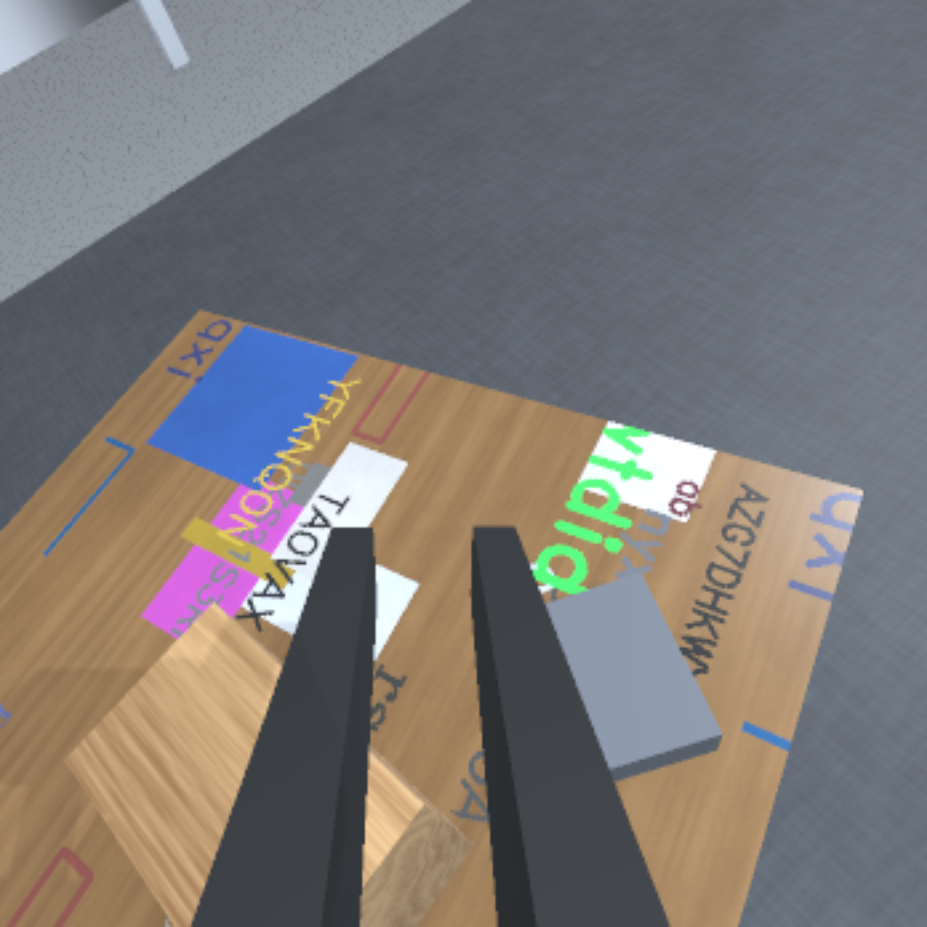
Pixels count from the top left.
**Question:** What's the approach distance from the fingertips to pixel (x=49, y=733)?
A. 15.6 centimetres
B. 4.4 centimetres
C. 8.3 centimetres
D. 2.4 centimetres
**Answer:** C

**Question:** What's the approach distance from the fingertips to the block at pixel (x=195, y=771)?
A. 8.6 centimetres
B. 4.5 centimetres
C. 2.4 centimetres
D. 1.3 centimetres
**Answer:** C

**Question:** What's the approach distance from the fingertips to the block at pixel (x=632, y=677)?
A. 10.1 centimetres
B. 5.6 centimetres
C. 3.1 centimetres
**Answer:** B

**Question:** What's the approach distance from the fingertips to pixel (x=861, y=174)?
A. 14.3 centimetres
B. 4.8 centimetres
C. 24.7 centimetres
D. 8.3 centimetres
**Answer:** C

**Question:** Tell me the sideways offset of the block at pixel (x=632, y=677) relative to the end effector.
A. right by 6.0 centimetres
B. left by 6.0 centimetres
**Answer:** A

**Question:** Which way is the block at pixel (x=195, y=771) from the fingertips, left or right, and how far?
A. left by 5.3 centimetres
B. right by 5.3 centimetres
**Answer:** A

